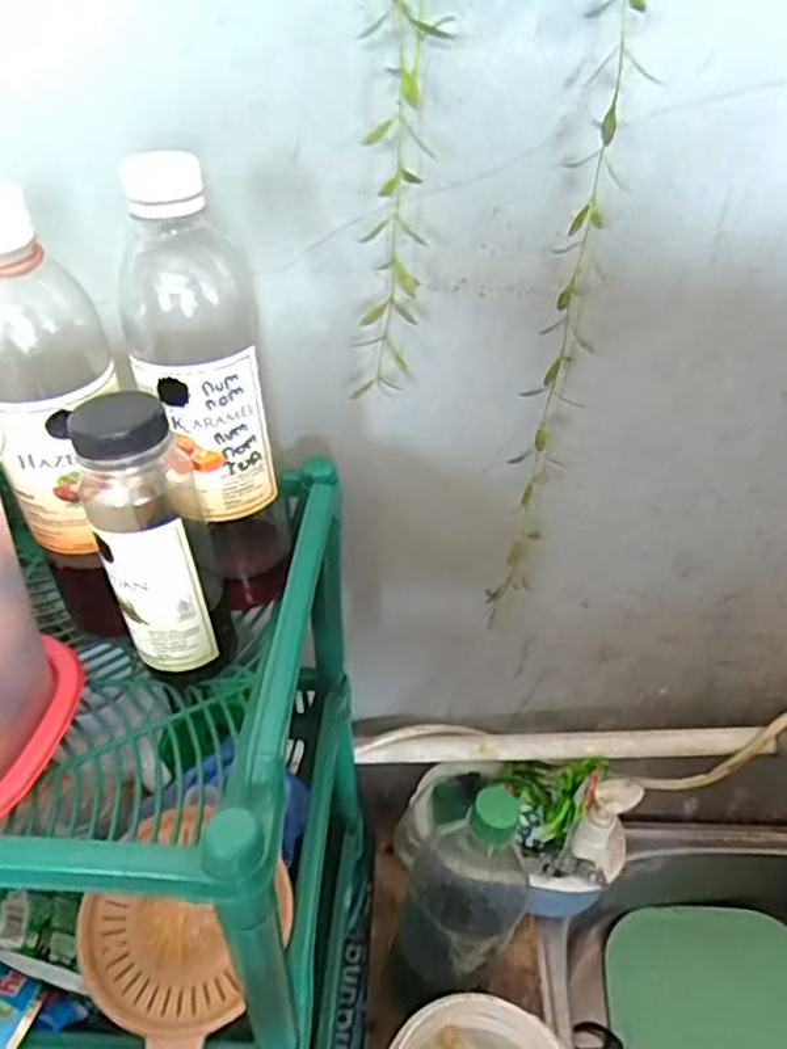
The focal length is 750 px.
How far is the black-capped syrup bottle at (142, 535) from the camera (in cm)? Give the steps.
Opposite edges: (111, 392), (188, 680)
Real size: about 14.4 cm
Size in pixels = sqrt((188 - 111)^2 + (680 - 392)^2) = 298 px
Depth = focal length * real size / size in pixels = 750 * 14.4 / 298 = 36.2 cm
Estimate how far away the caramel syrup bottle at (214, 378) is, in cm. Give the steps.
Opposite edges: (165, 150), (232, 610)
Real size: about 23.7 cm
Size in pixels = sqrt((232 - 165)^2 + (610 - 150)^2) = 465 px
Depth = focal length * real size / size in pixels = 750 * 23.7 / 465 = 38.2 cm
